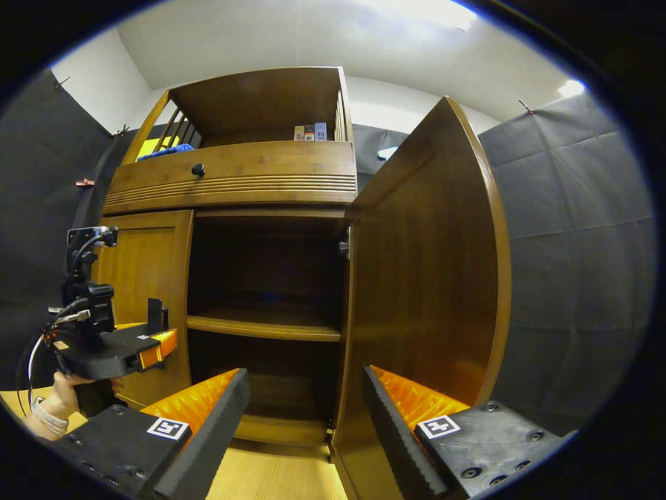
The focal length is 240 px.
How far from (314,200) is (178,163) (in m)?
0.307

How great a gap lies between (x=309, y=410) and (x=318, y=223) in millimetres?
515

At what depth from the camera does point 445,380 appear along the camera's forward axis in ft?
0.358

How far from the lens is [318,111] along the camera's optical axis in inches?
29.55

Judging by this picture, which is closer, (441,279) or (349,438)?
(441,279)

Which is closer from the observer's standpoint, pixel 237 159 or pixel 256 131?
pixel 237 159

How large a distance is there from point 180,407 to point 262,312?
1.689 feet

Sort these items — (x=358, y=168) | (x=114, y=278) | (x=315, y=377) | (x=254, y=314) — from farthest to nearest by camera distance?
(x=358, y=168), (x=315, y=377), (x=254, y=314), (x=114, y=278)

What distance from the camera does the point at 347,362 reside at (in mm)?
317

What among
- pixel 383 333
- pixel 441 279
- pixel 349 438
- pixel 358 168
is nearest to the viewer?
pixel 441 279

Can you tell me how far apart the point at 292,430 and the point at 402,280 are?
1.543ft

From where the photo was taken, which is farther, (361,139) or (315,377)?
(361,139)

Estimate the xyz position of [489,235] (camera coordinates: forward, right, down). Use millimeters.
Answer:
(97, 76, -9)

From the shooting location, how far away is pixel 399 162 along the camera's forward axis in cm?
19.3

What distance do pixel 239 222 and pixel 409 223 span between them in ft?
1.138

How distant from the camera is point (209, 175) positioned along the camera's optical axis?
0.383 meters

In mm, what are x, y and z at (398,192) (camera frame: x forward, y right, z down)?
(202, 59, -58)

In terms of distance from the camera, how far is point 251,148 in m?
0.404

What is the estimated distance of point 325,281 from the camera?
772 millimetres

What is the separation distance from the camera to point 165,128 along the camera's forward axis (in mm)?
573

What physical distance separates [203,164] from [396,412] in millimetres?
474

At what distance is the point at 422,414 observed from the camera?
0.076 metres

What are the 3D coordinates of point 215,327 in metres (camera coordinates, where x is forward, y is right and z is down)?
(0.353, -0.200, 0.151)
